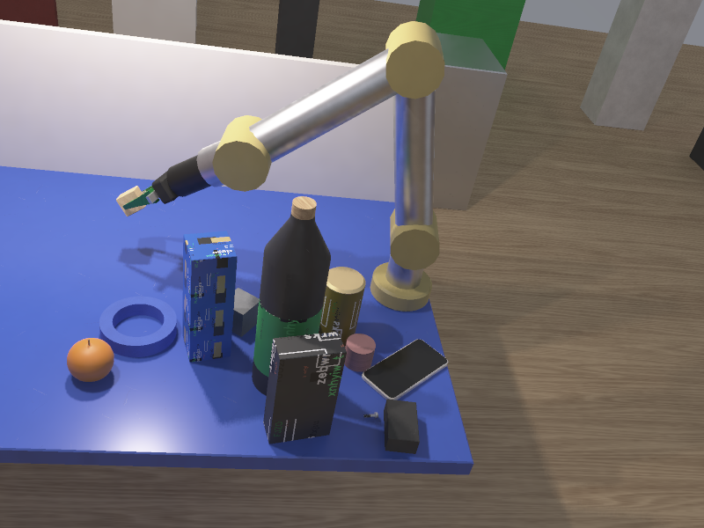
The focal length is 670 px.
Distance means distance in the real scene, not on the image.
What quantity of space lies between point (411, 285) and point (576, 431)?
956 millimetres

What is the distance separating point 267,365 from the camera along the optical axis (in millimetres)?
942

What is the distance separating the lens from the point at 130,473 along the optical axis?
5.024ft

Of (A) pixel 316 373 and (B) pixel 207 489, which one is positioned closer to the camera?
(A) pixel 316 373

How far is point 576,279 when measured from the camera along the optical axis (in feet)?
8.071

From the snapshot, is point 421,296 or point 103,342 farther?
point 421,296

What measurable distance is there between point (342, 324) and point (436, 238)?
213 mm

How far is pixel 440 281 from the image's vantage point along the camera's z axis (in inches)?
91.27

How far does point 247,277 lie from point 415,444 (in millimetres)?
444

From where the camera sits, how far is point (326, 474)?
5.290 ft

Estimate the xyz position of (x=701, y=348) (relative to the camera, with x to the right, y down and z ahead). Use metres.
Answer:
(1.174, 0.285, 2.242)

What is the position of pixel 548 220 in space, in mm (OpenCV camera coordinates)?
(818, -181, 2780)

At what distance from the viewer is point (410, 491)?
1611 millimetres

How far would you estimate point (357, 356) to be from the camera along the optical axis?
1.026 metres

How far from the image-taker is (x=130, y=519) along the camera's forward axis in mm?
1443

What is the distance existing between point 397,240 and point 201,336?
350mm

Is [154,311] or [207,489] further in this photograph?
[207,489]
